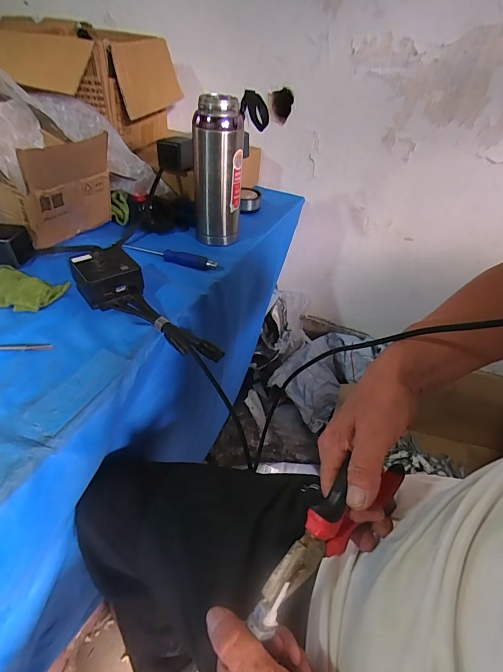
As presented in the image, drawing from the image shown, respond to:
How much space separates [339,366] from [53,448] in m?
0.81

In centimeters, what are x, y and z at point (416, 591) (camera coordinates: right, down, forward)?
(11.1, 17.1, 24.2)

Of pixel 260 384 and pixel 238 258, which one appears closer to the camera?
pixel 238 258

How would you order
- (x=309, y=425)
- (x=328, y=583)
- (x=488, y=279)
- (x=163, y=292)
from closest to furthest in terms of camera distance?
(x=328, y=583), (x=488, y=279), (x=163, y=292), (x=309, y=425)

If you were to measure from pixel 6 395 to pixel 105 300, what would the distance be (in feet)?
0.53

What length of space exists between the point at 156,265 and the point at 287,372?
1.782ft

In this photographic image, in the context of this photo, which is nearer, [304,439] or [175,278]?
[175,278]

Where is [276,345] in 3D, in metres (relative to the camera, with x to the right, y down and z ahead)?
(0.070, 0.027, 1.013)

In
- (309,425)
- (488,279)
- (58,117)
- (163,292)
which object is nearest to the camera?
(488,279)

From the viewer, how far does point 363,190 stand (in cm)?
79.4

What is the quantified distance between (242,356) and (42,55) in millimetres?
641

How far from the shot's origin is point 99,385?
0.39 metres

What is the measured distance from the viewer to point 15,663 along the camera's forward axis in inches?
18.21

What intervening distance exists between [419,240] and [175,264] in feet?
1.82

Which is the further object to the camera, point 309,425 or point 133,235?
point 309,425

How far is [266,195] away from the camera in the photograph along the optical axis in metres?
0.84

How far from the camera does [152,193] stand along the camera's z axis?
0.69 m

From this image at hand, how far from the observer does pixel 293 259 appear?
96.2 centimetres

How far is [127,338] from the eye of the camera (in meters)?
0.44

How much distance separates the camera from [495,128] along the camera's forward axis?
646mm

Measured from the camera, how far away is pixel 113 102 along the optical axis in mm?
657

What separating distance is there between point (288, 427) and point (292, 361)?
0.18 meters

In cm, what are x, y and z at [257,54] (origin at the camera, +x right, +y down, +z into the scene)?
(1.2, -56.6, 72.5)
